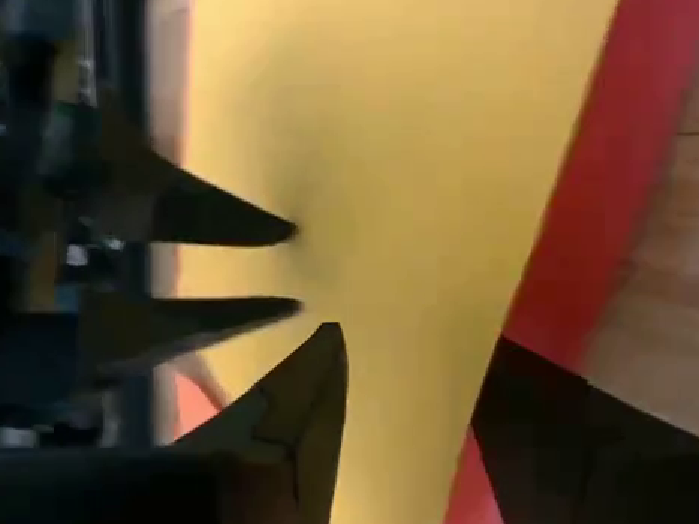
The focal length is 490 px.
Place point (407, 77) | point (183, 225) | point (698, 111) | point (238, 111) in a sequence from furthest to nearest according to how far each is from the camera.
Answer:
point (238, 111) → point (183, 225) → point (407, 77) → point (698, 111)

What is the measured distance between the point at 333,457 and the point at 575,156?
75mm

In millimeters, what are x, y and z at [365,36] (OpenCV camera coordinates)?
(5, -69, 149)

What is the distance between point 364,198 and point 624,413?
10.5 cm

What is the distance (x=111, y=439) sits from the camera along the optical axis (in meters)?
0.371

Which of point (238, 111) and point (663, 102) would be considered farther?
point (238, 111)

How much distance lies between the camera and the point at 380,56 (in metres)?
0.144

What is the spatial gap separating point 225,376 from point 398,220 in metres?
0.158

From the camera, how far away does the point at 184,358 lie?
30.5 centimetres

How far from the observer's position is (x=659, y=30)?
83 mm

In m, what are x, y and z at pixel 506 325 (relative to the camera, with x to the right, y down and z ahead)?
(0.038, 0.015, 0.114)

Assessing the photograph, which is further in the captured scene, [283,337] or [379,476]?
[283,337]

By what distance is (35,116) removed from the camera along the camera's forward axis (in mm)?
151

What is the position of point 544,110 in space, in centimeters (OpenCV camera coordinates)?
(4.2, -3.3, 10.2)

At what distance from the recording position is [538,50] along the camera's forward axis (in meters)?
0.103

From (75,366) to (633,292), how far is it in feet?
0.435

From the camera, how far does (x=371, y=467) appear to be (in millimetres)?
162

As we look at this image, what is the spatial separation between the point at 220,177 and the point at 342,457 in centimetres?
14.3

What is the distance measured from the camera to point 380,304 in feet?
0.495

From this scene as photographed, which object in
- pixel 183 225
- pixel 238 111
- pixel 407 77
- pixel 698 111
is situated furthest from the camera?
pixel 238 111

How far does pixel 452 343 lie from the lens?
5.05 inches

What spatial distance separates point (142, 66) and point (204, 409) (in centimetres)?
22.3

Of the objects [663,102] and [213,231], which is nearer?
[663,102]
